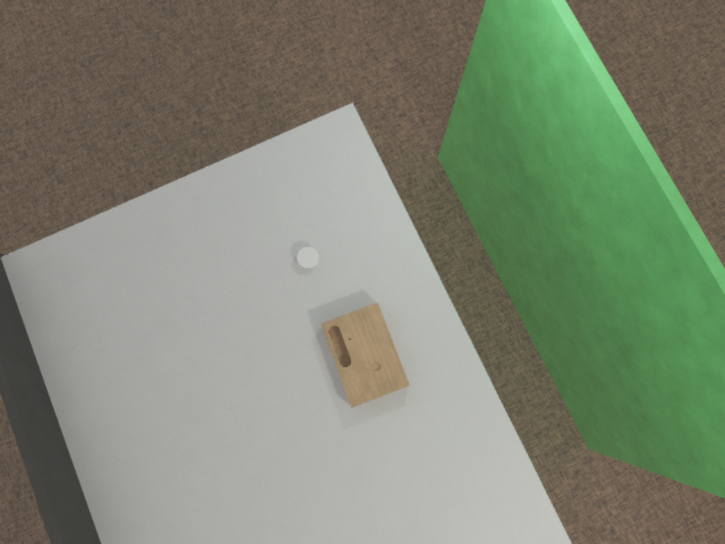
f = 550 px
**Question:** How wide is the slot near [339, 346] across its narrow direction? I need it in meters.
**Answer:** 0.023 m

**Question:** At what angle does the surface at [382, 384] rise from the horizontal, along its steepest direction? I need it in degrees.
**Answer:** 0°

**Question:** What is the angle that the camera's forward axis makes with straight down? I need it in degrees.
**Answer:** 10°

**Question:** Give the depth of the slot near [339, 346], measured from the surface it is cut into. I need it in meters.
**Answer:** 0.023 m

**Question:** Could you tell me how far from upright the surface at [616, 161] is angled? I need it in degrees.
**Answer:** 0°

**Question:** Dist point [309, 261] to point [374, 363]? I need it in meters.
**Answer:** 0.248 m

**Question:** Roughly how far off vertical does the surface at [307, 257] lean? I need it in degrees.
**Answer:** 90°

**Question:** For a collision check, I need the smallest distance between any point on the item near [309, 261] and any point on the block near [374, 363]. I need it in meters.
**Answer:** 0.118 m

